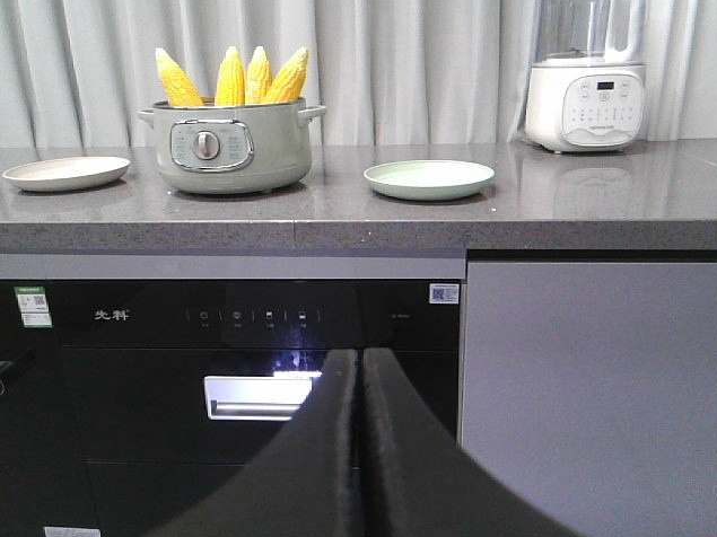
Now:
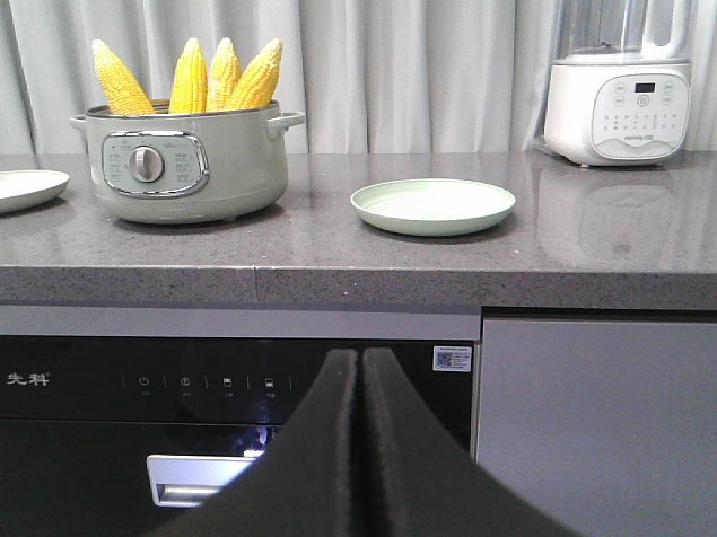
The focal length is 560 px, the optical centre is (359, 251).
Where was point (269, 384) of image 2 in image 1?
[302, 316]
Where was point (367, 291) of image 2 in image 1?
[379, 238]
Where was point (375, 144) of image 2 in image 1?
[380, 137]
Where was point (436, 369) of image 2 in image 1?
[432, 302]
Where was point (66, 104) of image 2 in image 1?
[111, 105]
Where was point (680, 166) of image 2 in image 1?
[640, 152]
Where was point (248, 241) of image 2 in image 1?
[285, 206]
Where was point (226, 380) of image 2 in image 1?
[268, 313]
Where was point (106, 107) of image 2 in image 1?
[167, 102]
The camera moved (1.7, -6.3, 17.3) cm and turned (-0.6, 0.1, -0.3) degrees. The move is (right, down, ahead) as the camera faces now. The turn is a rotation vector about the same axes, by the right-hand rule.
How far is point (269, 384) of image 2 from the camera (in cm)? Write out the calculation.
In image 1: (302, 316)
Lens distortion: small
Corrected for the turn = (302, 316) rotated by (0.6, -0.1, 0.3) degrees = (301, 310)
Shift in y = 310 − 384 = -74 px
Pixels from centre = 310 − 251 = 59 px
Depth = (focal length × move down − pixels from centre × move ahead) / shift = (560 × (-6.3) − 59 × 17.3) / (-74) = (-3528 − 1020.7) / (-74) = -4548.7 / (-74) = 61.5 cm
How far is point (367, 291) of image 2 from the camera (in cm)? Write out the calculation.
In image 1: (379, 238)
Lens distortion: small
Corrected for the turn = (379, 238) rotated by (0.6, -0.1, 0.3) degrees = (378, 232)
Shift in y = 232 − 291 = -59 px
Pixels from centre = 232 − 251 = -19 px
Depth = (focal length × move down − pixels from centre × move ahead) / shift = (560 × (-6.3) − (-19) × 17.3) / (-59) = (-3528 − (-328.7)) / (-59) = -3199.3 / (-59) = 54.2 cm
